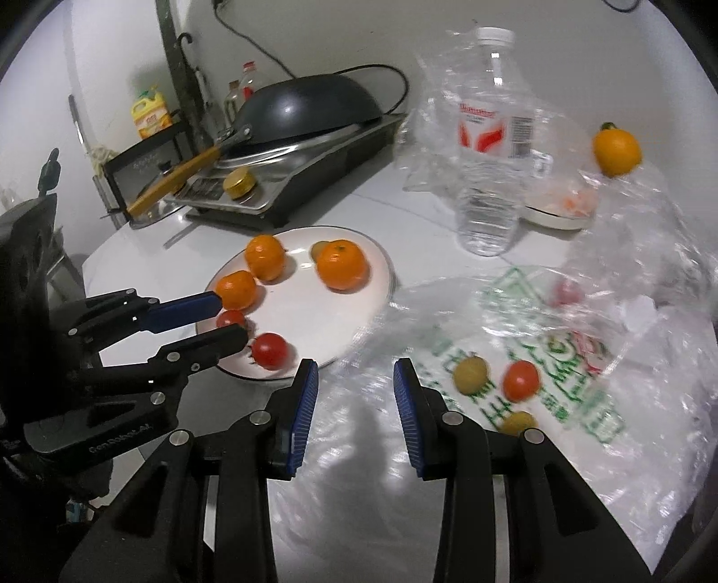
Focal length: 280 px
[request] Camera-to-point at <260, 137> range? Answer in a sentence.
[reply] The point at <260, 137> has a depth from the camera of 37.7 centimetres.
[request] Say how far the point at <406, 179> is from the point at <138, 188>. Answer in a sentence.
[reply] The point at <406, 179> and the point at <138, 188> sit about 110.3 centimetres from each other.
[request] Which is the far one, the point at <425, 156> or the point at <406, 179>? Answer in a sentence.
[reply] Measured from the camera, the farther of the point at <425, 156> and the point at <406, 179> is the point at <406, 179>.
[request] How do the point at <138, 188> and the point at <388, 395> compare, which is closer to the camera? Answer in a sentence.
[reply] Between the point at <138, 188> and the point at <388, 395>, the one that comes first in depth is the point at <388, 395>.
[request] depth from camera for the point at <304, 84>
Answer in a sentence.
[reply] The camera is separated from the point at <304, 84> by 36.4 centimetres.
